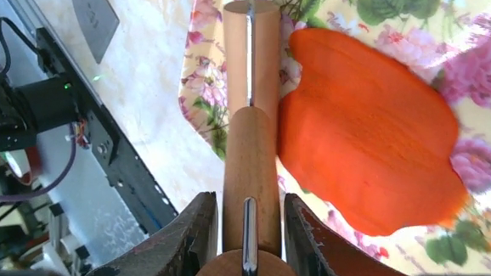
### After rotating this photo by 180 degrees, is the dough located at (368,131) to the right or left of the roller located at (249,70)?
left

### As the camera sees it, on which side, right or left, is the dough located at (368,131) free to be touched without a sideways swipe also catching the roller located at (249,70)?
right

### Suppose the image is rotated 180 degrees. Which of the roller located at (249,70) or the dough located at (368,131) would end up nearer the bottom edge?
the roller

